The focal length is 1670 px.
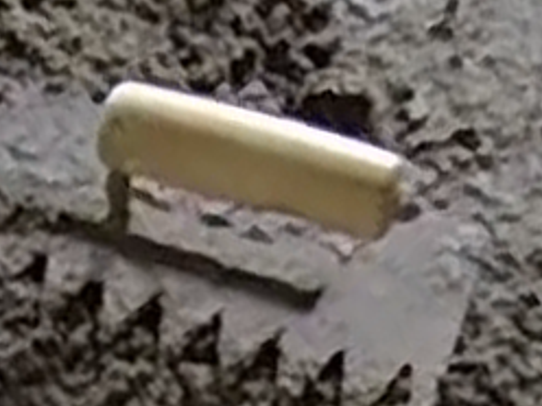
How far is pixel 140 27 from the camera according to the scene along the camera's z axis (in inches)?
29.38

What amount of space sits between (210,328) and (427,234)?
92 mm

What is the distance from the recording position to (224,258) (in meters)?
0.626

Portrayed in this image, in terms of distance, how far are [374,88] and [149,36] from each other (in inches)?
4.39

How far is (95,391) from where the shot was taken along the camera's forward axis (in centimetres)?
59.3

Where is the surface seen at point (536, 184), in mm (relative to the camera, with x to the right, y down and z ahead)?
(117, -8, 747)

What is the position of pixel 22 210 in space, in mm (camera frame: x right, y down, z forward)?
(-95, 3, 633)

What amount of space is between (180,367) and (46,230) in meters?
0.077

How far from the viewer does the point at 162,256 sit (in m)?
0.624

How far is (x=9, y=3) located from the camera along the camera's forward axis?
0.714 m

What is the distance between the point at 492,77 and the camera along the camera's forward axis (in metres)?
0.791

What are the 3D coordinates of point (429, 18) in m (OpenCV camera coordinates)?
(0.076, -0.089, 0.812)

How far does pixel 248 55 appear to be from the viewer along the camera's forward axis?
77.1cm

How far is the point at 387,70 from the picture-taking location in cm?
78.8

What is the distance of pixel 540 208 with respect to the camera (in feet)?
2.410
